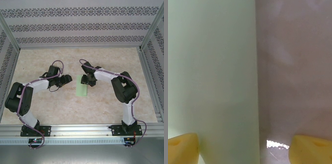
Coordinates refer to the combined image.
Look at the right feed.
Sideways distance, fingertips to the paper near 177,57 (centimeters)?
left: 3.2 cm
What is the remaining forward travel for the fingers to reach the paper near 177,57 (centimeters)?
~1.5 cm
